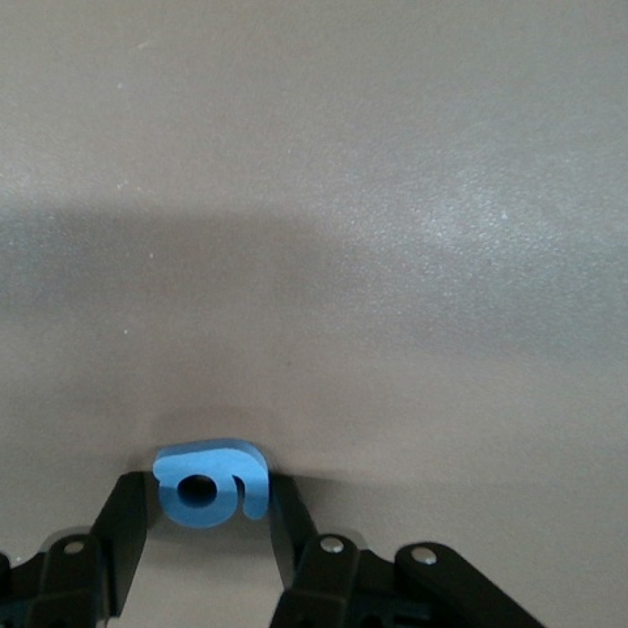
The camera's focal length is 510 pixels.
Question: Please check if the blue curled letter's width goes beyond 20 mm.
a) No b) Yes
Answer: b

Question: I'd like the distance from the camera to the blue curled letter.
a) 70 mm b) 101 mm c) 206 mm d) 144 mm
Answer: d

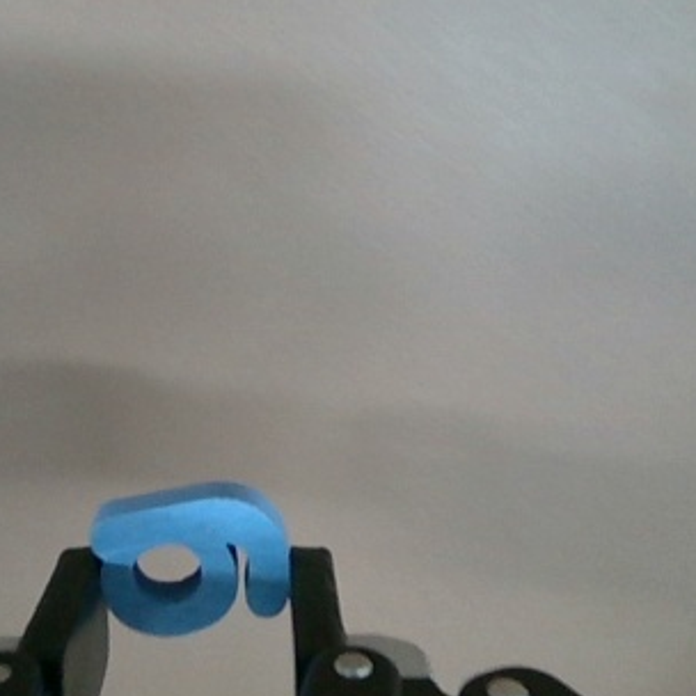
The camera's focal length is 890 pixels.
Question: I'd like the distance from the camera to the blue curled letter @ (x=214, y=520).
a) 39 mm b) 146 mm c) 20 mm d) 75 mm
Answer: b

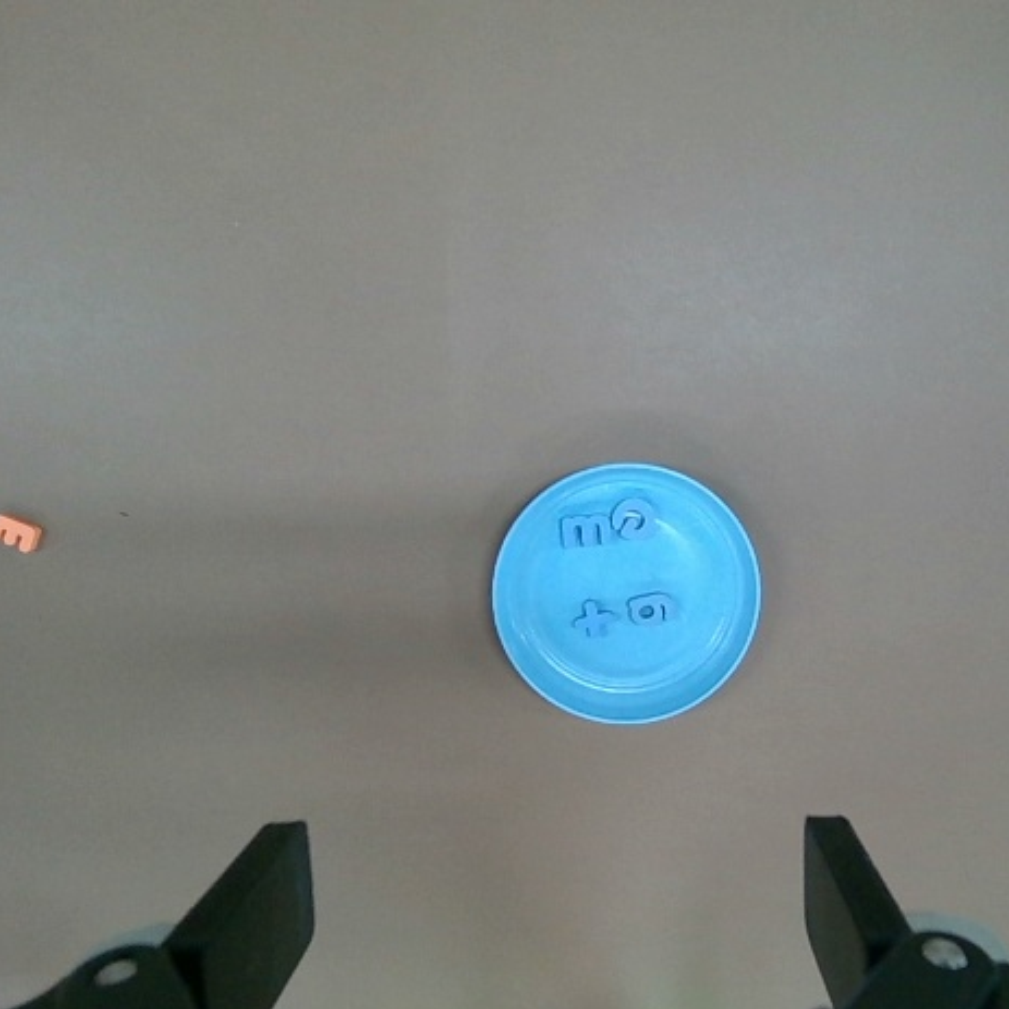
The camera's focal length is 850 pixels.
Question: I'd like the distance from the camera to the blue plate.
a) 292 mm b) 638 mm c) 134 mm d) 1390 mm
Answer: b

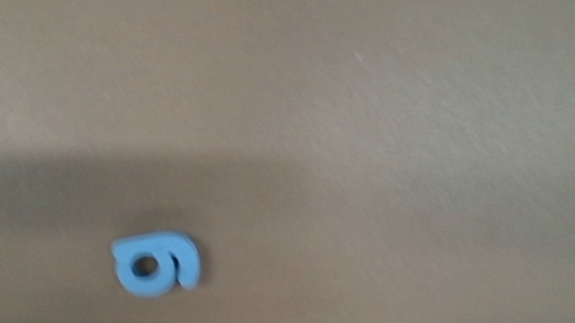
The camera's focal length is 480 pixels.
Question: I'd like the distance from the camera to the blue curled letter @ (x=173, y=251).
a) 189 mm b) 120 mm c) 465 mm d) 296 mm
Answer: a

